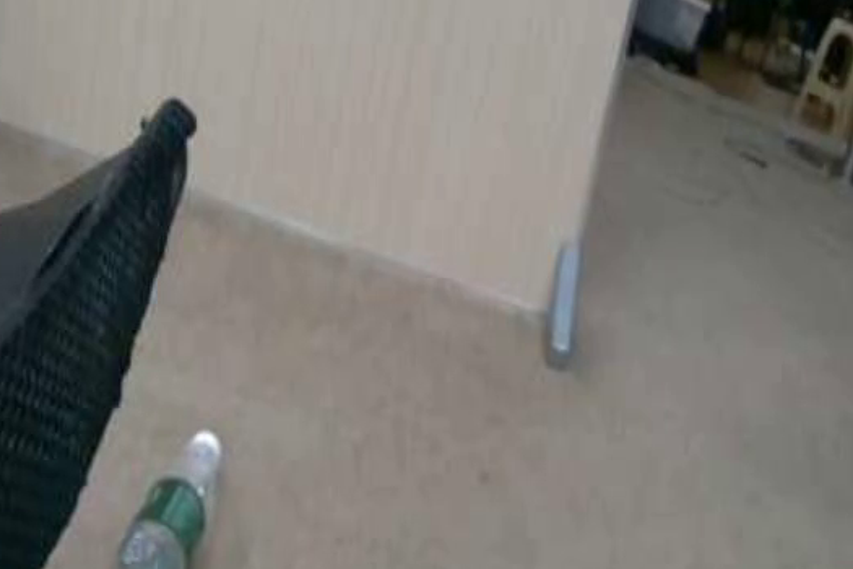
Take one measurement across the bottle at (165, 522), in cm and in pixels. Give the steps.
Actual size ≈ 5.8 cm
Opposite edges: (138, 512), (202, 536)
Apparent size = √((202 − 138)² + (536 − 512)²) = 68 px
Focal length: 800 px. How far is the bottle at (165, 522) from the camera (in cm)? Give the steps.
Distance = focal length × actual size / apparent size = 800 × 5.8 / 68 = 68.2 cm
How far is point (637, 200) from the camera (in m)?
2.046
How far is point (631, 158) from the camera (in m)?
2.372
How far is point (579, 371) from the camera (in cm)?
122.0
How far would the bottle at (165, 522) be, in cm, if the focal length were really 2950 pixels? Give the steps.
Distance = focal length × actual size / apparent size = 2950 × 5.8 / 68 = 251.6 cm
